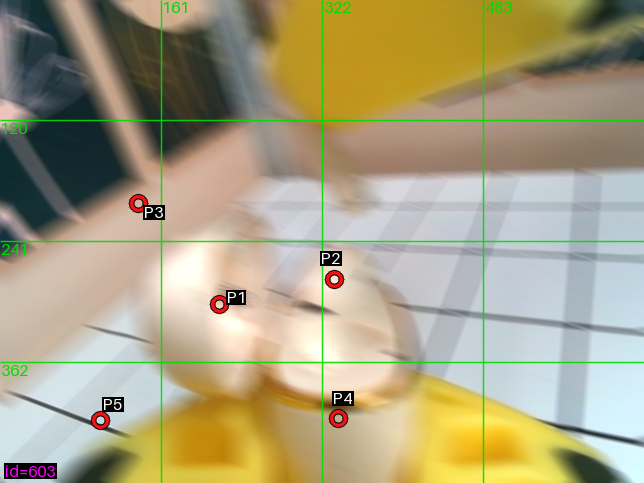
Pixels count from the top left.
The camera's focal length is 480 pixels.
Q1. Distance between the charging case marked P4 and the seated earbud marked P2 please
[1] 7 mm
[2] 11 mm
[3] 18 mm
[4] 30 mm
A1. 4

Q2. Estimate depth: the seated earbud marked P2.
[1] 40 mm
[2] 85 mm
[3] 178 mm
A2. 2

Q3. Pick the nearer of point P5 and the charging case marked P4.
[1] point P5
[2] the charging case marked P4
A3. 2

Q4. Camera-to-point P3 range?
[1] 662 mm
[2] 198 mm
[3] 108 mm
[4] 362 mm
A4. 1

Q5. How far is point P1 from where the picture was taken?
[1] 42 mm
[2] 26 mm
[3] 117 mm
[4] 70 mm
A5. 4

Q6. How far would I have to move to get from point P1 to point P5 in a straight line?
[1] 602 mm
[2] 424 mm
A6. 2

